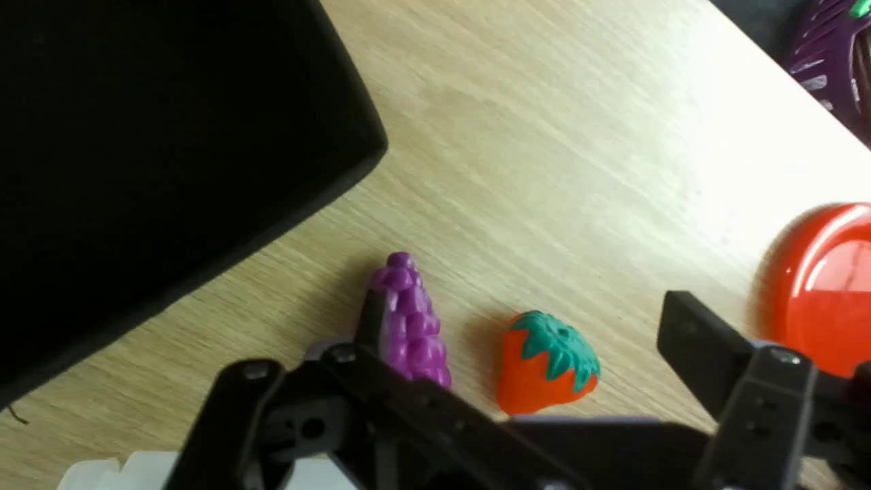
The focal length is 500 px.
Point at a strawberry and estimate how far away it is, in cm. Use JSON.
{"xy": [541, 375], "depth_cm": 20.7}
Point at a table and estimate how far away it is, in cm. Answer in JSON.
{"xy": [537, 176], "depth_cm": 24.5}
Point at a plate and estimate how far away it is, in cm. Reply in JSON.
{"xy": [831, 320], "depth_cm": 30.6}
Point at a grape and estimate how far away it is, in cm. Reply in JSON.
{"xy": [416, 327], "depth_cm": 19.7}
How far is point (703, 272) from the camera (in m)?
0.278
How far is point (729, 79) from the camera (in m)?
0.276
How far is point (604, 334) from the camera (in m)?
0.261
